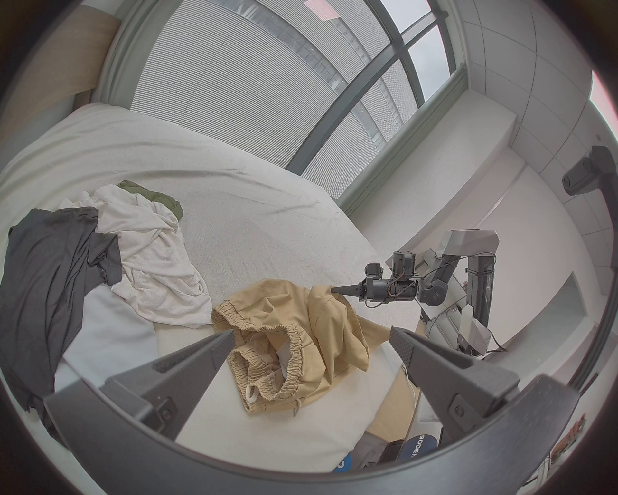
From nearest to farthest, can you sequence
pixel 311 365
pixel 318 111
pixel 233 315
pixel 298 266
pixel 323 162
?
pixel 311 365, pixel 233 315, pixel 298 266, pixel 318 111, pixel 323 162

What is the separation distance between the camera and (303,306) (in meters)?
0.358

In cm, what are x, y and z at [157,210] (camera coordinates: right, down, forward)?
(-30.1, -7.4, 25.7)

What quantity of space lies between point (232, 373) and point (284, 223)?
1.692 ft

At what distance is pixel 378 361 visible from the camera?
1.352ft

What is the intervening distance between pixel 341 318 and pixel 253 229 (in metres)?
0.346

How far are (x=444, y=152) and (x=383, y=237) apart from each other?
53.78 inches

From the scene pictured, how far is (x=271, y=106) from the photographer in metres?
0.970

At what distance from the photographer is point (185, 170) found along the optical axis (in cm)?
44.0

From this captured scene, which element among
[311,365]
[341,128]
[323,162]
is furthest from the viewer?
[323,162]

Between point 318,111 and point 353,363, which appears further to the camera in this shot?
point 318,111

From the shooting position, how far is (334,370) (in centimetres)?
30.1

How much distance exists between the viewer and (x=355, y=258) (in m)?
0.844

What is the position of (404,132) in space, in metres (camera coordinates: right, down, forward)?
(1.093, -1.315, 1.504)

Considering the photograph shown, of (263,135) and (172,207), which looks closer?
(172,207)

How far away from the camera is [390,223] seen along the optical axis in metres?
1.986

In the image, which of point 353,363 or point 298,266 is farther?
point 298,266

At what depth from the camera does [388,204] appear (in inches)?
78.15

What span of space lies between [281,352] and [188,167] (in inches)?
24.44

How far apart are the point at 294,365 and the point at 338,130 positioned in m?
1.671

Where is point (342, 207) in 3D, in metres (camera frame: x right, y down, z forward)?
(0.410, -0.484, 1.952)

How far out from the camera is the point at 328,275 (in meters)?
0.571

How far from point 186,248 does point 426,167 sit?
242.7 cm
